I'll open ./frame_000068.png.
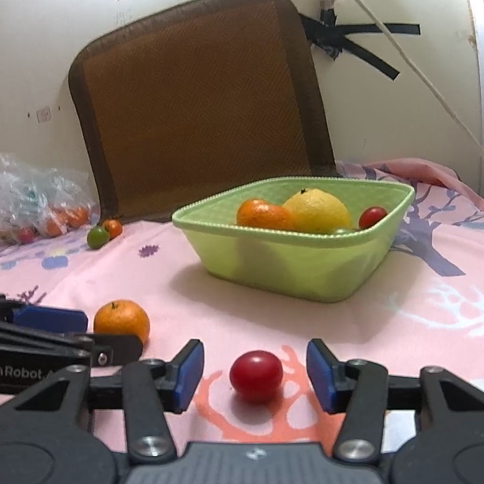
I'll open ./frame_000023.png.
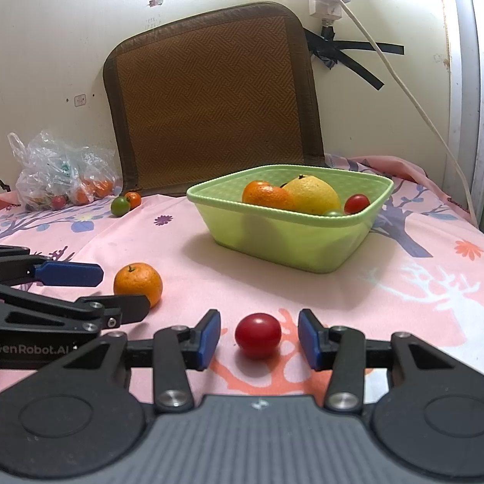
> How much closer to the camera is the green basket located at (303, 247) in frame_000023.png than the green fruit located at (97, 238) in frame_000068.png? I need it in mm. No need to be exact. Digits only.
189
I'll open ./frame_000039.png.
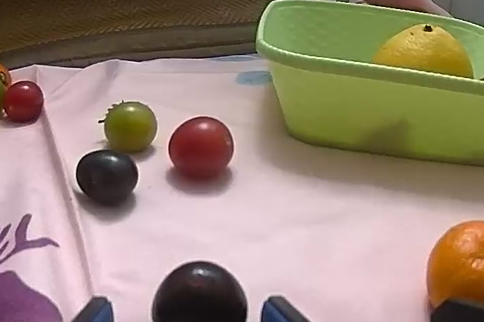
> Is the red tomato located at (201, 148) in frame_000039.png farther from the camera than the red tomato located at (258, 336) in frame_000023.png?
Yes.
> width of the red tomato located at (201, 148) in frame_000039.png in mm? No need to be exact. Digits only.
31
